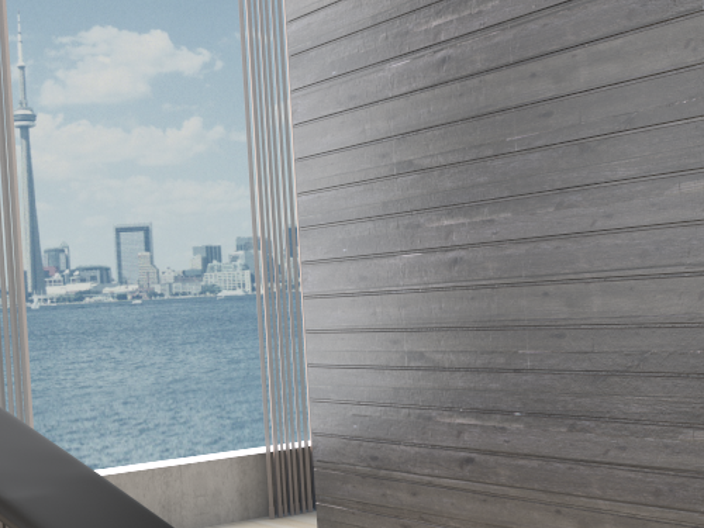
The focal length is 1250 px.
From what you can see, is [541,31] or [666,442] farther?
[541,31]

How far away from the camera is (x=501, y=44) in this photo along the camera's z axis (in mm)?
3626

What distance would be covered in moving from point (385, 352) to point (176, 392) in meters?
30.0

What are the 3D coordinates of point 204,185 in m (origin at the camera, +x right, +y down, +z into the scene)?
(-3.88, -2.08, 33.78)

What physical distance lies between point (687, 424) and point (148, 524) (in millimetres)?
1330

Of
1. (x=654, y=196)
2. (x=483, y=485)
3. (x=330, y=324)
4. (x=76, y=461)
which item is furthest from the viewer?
(x=330, y=324)

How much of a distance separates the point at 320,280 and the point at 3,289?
1110mm

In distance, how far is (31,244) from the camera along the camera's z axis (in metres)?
33.6

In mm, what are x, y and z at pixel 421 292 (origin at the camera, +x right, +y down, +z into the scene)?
(225, 91, 4009)

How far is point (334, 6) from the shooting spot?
4.38 m

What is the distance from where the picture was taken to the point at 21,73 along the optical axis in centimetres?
3367

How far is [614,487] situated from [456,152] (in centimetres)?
115

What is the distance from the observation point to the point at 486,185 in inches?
146

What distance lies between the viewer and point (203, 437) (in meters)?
33.6

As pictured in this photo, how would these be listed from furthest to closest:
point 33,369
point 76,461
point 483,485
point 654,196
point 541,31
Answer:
point 33,369 → point 483,485 → point 541,31 → point 654,196 → point 76,461

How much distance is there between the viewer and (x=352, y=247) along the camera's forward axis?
434 cm

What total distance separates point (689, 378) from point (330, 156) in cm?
179

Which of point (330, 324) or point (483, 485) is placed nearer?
point (483, 485)

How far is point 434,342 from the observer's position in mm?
3956

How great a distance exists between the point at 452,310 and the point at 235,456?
5.09 feet

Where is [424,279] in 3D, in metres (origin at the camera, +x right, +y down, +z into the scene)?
(0.23, 0.05, 3.99)

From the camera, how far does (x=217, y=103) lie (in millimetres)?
33862

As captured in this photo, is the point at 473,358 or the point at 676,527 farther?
the point at 473,358
